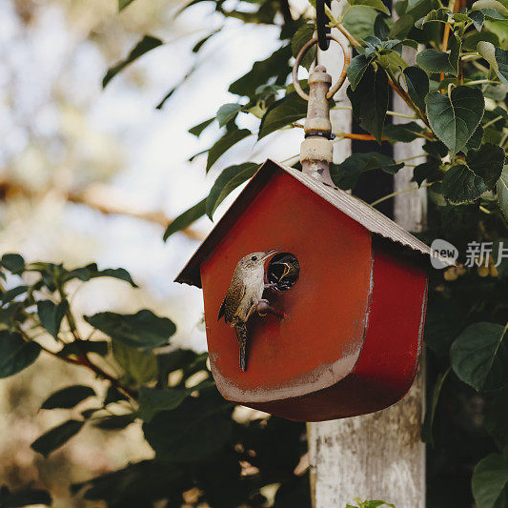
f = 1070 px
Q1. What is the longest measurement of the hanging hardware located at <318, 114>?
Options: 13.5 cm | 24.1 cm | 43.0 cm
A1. 13.5 cm

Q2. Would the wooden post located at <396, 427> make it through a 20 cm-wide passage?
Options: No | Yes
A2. Yes

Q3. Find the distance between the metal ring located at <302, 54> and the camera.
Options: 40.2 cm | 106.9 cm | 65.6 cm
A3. 106.9 cm

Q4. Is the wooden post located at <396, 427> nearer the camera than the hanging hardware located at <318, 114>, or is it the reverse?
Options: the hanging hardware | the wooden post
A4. the hanging hardware

